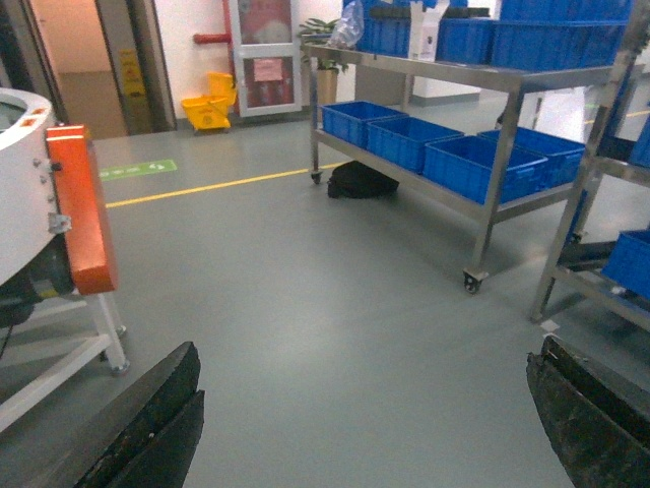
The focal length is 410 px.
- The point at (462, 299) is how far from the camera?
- approximately 176.5 cm
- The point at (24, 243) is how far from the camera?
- approximately 87.6 cm
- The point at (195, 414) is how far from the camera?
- approximately 12.4 cm
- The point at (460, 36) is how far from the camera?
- approximately 178.4 cm
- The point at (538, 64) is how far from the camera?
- approximately 157.4 cm
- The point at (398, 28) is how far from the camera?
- approximately 195.4 cm
